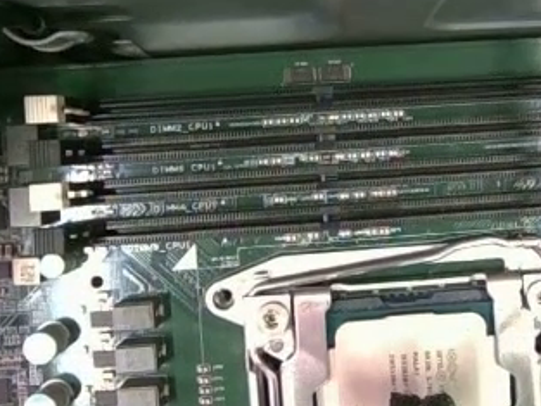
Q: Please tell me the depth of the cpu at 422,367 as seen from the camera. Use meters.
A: 0.172m
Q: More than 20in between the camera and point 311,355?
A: No
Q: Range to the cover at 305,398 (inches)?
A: 7.0in
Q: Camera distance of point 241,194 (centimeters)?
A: 18.0cm
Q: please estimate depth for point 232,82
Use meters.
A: 0.179m
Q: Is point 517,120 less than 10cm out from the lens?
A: No
